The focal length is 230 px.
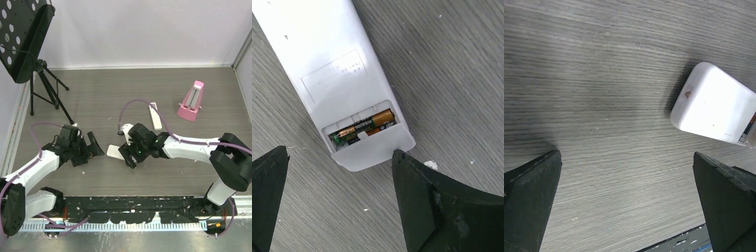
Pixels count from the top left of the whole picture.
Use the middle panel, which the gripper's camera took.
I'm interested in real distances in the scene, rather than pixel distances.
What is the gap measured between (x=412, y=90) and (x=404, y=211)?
77 millimetres

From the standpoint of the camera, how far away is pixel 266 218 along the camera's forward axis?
0.334ft

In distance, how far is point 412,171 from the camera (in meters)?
0.107

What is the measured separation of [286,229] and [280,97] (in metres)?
0.120

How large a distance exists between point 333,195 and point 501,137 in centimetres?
12.8

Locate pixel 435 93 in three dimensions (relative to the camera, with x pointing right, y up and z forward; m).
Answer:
(0.037, 0.021, 0.156)

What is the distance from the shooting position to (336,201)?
0.598ft

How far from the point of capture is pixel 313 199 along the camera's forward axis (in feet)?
0.598

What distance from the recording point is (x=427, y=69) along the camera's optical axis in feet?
0.497

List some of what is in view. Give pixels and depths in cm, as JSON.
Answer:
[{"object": "batteries", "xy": [363, 125], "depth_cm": 14.8}]

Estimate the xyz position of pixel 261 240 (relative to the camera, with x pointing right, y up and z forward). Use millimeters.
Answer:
(-53, -52, 96)

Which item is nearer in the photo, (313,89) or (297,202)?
(313,89)

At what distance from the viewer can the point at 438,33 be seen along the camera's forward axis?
0.476 feet

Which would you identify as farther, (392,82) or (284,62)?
(392,82)

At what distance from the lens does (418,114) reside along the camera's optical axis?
0.526 ft

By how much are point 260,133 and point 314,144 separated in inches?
1.73

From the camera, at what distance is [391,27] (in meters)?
0.144

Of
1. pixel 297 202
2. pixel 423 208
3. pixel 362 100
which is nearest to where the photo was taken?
pixel 423 208
